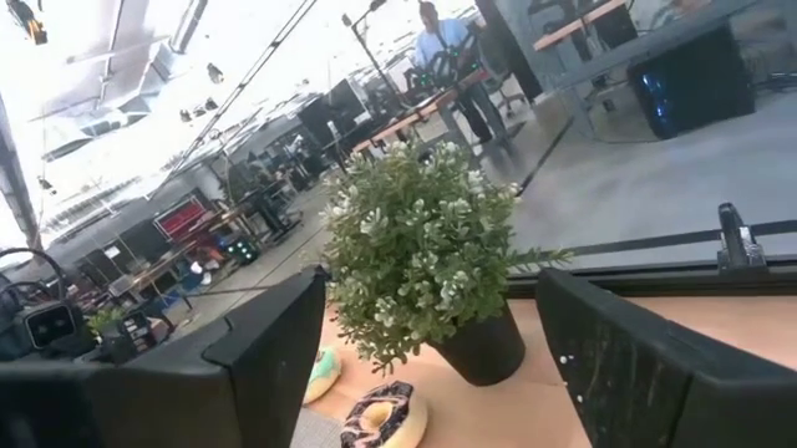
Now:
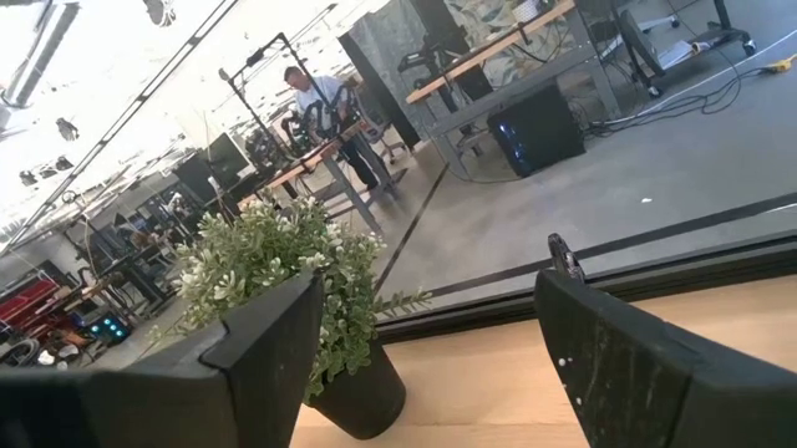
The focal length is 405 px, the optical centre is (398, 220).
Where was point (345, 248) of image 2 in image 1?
[486, 196]
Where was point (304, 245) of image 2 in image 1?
[444, 190]
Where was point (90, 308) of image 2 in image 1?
[227, 231]
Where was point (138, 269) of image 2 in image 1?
[265, 202]
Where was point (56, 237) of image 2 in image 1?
[204, 168]
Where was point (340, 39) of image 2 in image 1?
out of view
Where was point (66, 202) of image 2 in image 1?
[212, 138]
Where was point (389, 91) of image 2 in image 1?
[513, 36]
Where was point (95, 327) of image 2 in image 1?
[231, 248]
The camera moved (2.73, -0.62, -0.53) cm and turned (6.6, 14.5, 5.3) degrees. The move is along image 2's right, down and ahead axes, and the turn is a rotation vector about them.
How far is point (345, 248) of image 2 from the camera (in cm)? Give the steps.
Match in image 1: (486, 196)
Lens distortion: small
Corrected for the turn = (486, 196) rotated by (-6.6, -14.5, -5.3) degrees = (382, 240)
Parallax in x = 382 - 345 = 37 px
Pixels from centre = 382 - 398 = -16 px
Depth = (focal length * move right - pixels from centre * move ahead) / parallax = (405 * 2.73 - (-16) * (-0.53)) / 37 = (1105.65 - 8.48) / 37 = 1097.17 / 37 = 29.7 cm
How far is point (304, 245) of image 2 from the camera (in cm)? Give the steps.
Match in image 1: (444, 190)
Lens distortion: small
Corrected for the turn = (444, 190) rotated by (-6.6, -14.5, -5.3) degrees = (340, 238)
Parallax in x = 340 - 304 = 36 px
Pixels from centre = 340 - 398 = -58 px
Depth = (focal length * move right - pixels from centre * move ahead) / parallax = (405 * 2.73 - (-58) * (-0.53)) / 36 = (1105.65 - 30.74) / 36 = 1074.91 / 36 = 29.9 cm
